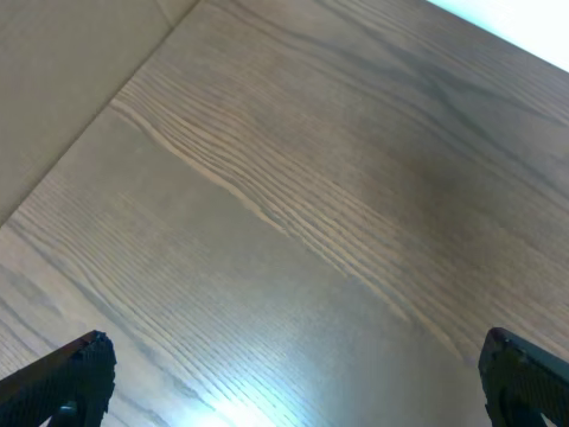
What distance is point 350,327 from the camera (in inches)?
15.95

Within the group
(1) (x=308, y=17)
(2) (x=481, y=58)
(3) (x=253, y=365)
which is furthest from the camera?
(1) (x=308, y=17)

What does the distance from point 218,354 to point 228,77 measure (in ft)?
1.099

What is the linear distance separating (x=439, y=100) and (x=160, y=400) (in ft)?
1.520

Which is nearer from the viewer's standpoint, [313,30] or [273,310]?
[273,310]

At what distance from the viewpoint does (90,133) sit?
495 mm

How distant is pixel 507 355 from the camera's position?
0.079 meters

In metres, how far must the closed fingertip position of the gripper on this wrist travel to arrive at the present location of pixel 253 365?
0.337

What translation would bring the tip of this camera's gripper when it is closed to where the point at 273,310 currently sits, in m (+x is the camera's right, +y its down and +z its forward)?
(-0.012, 0.071, 0.322)

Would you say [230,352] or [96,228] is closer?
[230,352]

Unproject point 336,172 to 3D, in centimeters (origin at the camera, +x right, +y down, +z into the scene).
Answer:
(6.0, -4.8, 44.9)

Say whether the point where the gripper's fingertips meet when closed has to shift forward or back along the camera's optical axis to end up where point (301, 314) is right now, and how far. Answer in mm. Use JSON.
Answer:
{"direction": "forward", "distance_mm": 318}

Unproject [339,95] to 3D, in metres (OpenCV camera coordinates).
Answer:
(0.068, -0.145, 0.473)

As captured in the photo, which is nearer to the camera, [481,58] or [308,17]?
[481,58]

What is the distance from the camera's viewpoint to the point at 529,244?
1.337 feet

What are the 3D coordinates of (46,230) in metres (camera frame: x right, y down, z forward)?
(-0.289, 0.021, 0.468)

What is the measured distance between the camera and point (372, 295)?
16.17 inches

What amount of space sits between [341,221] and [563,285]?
23.9 centimetres

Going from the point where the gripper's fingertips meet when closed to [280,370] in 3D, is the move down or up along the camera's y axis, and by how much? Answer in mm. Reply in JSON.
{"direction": "down", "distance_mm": 131}

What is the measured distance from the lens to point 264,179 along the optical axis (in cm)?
45.5

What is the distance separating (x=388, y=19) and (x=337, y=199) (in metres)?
0.251

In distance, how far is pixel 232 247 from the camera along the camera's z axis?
439mm

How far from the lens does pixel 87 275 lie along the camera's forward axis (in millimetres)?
449

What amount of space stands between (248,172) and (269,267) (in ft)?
0.380

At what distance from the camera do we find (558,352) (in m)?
0.380

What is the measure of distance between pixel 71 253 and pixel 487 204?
0.483 metres

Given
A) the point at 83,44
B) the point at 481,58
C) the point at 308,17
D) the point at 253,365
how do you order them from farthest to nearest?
the point at 308,17 > the point at 481,58 > the point at 83,44 > the point at 253,365
